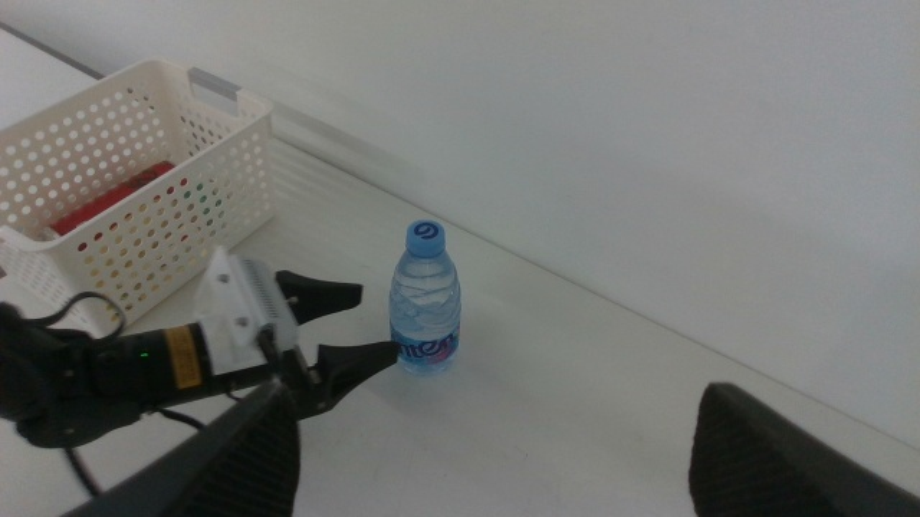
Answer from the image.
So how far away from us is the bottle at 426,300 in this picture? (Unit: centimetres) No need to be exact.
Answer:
The bottle at 426,300 sits about 54 centimetres away.
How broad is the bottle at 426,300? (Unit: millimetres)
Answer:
It measures about 61 millimetres.
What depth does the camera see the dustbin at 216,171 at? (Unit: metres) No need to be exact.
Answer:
Around 0.63 metres.
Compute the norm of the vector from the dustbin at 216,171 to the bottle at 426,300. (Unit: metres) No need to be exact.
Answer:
Roughly 0.26 metres.
